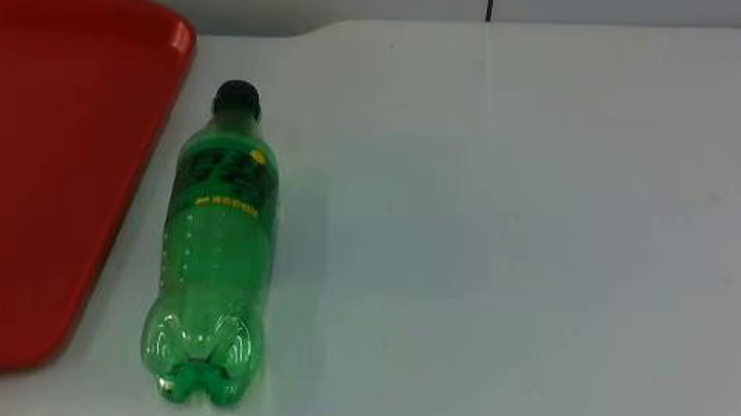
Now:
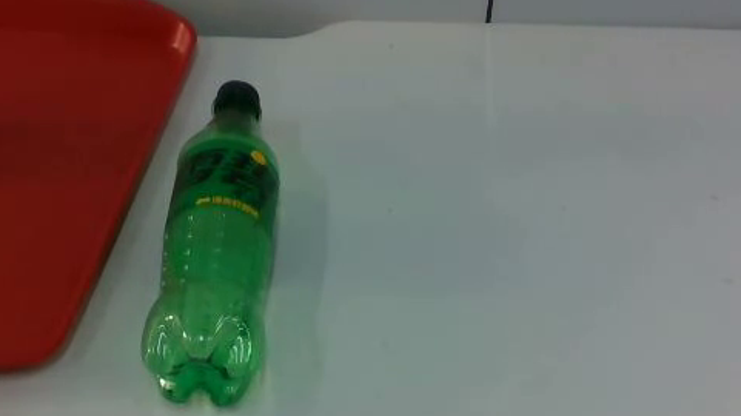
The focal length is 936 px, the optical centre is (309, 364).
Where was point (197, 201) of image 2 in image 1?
[197, 200]
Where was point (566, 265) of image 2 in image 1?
[567, 264]
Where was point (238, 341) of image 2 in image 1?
[237, 340]
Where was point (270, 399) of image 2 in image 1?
[270, 399]
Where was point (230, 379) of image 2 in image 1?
[229, 379]
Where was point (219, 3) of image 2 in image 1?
[219, 2]
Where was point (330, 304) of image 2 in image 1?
[330, 303]
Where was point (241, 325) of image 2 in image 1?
[240, 325]
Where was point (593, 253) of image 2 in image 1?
[595, 252]
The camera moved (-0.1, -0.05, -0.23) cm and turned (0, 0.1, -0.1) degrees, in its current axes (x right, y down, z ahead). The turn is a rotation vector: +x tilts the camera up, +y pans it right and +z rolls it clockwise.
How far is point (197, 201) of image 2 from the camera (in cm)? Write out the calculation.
Match in image 1: (197, 200)
Lens distortion: small
With the camera's turn undone = (197, 200) rotated by (0, -0.1, 0.1) degrees = (196, 200)
Shift in x = 196 − 197 = -1 px, too small to triangulate
Estimated depth ≈ 51.0 cm
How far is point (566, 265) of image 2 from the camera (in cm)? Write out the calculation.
Match in image 1: (567, 264)
Lens distortion: small
With the camera's turn undone = (567, 264) rotated by (0, -0.1, 0.1) degrees = (565, 264)
Shift in x = 565 − 566 = -1 px, too small to triangulate
Estimated depth ≈ 55.5 cm
